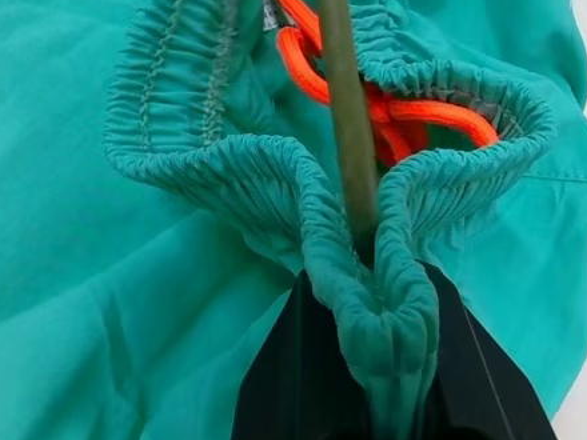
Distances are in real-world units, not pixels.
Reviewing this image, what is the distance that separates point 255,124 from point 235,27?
22mm

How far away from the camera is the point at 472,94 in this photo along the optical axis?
9.5cm

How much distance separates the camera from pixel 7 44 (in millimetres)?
147

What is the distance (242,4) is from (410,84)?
45 mm

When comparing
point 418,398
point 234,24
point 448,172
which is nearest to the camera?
point 418,398

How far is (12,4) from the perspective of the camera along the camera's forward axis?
15.1cm

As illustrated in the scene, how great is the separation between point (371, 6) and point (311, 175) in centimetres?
5.1

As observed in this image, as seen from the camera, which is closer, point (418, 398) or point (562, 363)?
point (418, 398)

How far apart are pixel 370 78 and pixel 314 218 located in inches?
1.52

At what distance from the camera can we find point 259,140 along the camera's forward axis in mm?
81

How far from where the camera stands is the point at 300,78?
100 mm

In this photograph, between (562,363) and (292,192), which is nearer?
(292,192)

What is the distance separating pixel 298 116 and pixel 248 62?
1.7 cm

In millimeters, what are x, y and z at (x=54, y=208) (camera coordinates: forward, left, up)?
(128, 57, 3)

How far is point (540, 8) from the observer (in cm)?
14.8

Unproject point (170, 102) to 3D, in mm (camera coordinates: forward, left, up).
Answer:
(109, 25, 24)

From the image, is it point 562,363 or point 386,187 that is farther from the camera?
point 562,363

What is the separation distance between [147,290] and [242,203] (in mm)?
36

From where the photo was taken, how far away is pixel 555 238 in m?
0.13

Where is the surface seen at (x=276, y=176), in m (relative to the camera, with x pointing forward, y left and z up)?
(0.082, 0.003, 0.007)

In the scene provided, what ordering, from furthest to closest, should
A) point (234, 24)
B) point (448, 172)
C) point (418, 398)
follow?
point (234, 24) → point (448, 172) → point (418, 398)

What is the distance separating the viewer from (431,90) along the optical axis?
96 millimetres

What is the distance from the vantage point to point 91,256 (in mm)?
122
